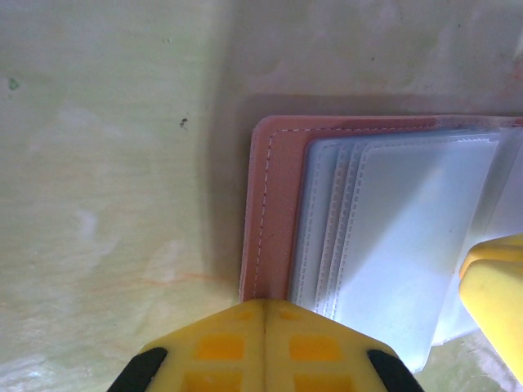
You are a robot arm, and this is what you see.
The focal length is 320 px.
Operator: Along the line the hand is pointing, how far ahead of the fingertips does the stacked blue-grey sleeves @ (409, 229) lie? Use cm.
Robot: 1.2
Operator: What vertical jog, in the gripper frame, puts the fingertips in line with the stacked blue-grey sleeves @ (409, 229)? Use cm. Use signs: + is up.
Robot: +1.6
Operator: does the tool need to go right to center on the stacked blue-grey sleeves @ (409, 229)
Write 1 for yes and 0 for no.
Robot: 1
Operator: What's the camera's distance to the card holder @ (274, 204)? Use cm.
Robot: 8.1
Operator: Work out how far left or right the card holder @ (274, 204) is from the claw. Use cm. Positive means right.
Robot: +0.2
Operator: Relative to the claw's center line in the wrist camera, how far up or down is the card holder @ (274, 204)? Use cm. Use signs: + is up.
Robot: +3.1
